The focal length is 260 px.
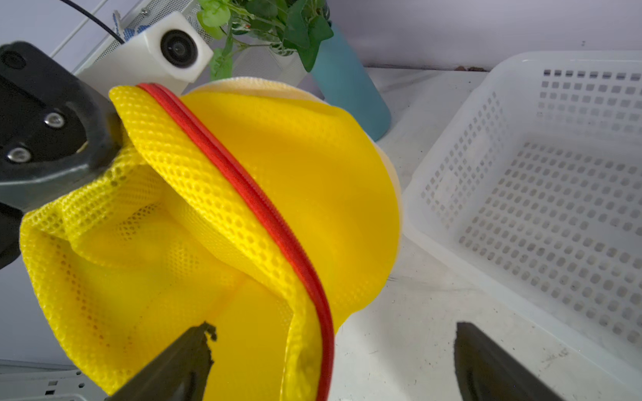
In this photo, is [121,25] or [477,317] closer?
[477,317]

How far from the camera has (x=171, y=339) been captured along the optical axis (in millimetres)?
135

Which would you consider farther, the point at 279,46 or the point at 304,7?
the point at 279,46

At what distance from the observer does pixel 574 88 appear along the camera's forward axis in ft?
0.976

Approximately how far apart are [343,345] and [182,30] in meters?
0.388

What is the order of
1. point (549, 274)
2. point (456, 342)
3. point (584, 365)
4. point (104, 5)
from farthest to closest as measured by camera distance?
point (104, 5) → point (549, 274) → point (584, 365) → point (456, 342)

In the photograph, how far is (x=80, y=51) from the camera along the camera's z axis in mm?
450

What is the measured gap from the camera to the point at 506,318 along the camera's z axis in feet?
0.956

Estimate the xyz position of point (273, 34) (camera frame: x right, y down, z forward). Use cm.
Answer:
(-6.9, -22.5, 36.8)

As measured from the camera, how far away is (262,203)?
0.279 feet

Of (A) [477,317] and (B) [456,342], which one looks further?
(A) [477,317]

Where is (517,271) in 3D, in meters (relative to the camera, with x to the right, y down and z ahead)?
(0.231, 0.078, 0.300)

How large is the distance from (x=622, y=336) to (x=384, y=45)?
587 mm

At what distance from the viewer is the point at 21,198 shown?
11.8 centimetres

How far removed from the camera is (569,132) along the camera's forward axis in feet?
1.056

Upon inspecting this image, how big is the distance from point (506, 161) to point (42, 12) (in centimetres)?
75.3

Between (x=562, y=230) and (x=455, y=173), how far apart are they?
0.422ft

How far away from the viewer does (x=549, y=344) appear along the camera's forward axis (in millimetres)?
262

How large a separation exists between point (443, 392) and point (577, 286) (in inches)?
6.99

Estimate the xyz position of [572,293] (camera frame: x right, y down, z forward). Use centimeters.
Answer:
(26.2, 9.0, 26.5)

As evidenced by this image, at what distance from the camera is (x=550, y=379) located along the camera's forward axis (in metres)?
0.251

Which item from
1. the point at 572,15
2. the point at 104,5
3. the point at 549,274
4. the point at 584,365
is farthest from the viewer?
the point at 104,5

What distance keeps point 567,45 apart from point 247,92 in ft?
1.542
